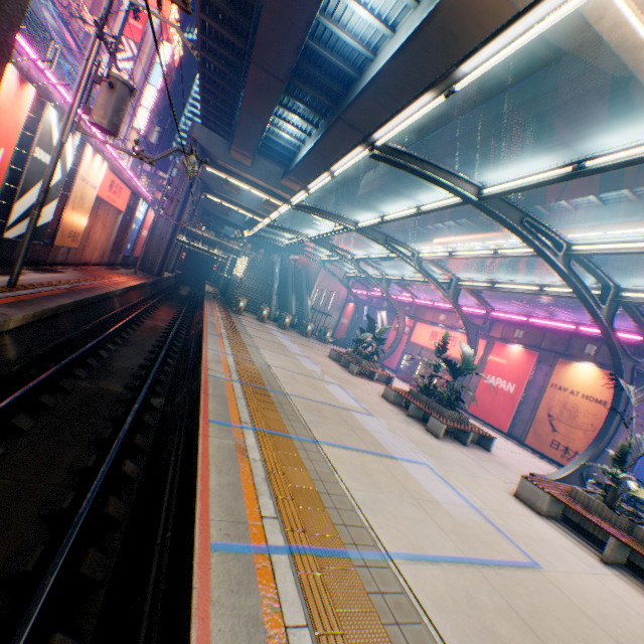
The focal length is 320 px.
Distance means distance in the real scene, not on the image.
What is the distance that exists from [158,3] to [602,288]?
1358 cm

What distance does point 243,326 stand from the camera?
803 inches

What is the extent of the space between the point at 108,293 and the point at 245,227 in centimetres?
5654

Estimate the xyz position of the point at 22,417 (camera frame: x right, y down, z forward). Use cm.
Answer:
(-561, 178, 604)

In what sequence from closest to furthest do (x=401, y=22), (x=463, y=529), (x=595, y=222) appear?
1. (x=463, y=529)
2. (x=401, y=22)
3. (x=595, y=222)

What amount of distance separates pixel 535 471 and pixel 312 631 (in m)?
12.2

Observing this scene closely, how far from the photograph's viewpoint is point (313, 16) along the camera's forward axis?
43.4 ft

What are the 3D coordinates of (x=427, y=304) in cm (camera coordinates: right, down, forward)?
(767, -128, 2348)

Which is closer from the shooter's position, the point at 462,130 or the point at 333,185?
the point at 462,130

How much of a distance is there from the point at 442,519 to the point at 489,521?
1.39 m

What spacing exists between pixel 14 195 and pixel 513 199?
82.8 ft

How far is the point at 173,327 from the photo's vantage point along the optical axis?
1770cm

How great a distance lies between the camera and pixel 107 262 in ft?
76.7

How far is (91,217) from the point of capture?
17766 millimetres

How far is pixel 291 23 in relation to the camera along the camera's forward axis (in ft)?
45.8

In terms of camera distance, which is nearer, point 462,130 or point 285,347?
point 285,347

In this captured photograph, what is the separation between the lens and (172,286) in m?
43.2

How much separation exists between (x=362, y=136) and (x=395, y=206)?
44.3 feet

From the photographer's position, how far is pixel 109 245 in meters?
22.4

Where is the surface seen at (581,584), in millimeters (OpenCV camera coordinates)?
(4341, 4391, 5395)

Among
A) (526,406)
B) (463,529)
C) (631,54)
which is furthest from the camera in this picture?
(526,406)

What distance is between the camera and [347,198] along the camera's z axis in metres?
37.2

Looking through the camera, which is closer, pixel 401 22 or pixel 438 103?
pixel 438 103
